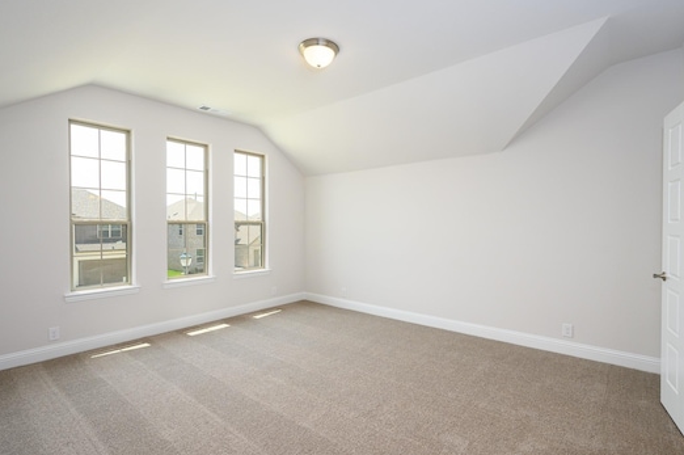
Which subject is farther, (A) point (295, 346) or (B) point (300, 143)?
(B) point (300, 143)

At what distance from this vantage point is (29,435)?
2446mm

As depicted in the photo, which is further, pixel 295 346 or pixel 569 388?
pixel 295 346

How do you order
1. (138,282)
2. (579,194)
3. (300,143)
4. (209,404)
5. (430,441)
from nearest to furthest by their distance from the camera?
(430,441), (209,404), (579,194), (138,282), (300,143)

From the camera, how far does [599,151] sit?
3.60m

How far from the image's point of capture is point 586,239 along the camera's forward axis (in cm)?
369

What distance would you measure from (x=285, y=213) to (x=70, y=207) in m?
2.96

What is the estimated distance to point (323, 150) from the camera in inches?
218

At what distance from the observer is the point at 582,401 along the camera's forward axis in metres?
2.82

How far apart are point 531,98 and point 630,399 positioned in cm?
271

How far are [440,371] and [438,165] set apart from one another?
258cm

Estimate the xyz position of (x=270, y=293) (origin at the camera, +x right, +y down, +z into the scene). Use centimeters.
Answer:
(-114, 105, 595)

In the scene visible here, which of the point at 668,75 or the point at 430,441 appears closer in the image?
the point at 430,441

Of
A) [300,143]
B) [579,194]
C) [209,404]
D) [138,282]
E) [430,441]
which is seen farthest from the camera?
[300,143]

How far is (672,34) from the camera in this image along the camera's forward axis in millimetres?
2925

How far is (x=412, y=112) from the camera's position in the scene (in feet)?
13.8

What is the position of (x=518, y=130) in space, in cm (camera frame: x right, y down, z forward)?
(190, -104, 392)

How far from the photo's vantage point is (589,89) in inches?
143

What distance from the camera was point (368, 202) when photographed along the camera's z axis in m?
5.60

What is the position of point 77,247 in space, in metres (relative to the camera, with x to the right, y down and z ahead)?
(-2.87, 0.21, 4.06)

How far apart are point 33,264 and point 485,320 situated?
16.0 ft

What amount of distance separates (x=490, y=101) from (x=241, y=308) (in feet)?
14.0

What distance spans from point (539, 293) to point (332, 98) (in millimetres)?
3220
